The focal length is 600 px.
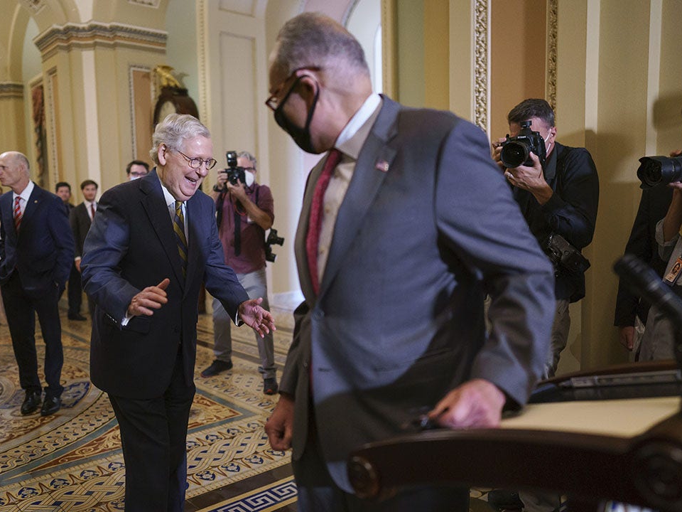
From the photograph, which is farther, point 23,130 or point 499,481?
point 23,130

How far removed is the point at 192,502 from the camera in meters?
2.71

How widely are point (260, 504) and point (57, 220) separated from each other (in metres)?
2.45

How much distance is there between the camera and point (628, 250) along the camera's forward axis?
269 cm

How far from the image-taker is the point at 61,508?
8.73 feet

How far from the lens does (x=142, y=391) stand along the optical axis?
6.84 ft

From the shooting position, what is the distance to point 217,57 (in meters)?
7.28

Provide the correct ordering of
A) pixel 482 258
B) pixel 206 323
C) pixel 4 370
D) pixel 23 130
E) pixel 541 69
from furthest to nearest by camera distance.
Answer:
pixel 23 130 > pixel 206 323 > pixel 4 370 > pixel 541 69 > pixel 482 258

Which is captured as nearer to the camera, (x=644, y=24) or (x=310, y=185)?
(x=310, y=185)

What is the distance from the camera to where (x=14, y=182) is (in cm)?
386

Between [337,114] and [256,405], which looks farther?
[256,405]

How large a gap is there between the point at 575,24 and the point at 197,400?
10.7 ft

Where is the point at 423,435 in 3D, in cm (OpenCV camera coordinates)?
(12, 25, 85)

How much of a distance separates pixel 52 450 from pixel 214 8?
5616mm

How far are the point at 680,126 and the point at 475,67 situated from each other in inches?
45.0

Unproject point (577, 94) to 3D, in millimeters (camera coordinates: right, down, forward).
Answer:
(1205, -823, 3078)

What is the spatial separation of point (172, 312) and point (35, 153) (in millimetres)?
9788

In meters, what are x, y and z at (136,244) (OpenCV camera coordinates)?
(-0.74, -0.04, 2.14)

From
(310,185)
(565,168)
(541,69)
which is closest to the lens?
(310,185)

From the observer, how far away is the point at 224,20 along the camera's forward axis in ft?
23.9

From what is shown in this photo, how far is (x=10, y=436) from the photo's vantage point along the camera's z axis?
3.56 metres

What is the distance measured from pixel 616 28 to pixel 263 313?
2298mm

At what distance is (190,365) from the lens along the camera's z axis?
2243 mm
